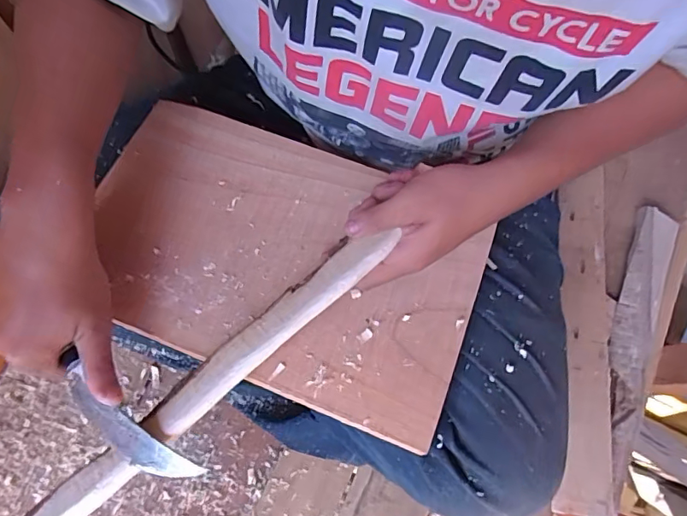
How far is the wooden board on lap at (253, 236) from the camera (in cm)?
40.0
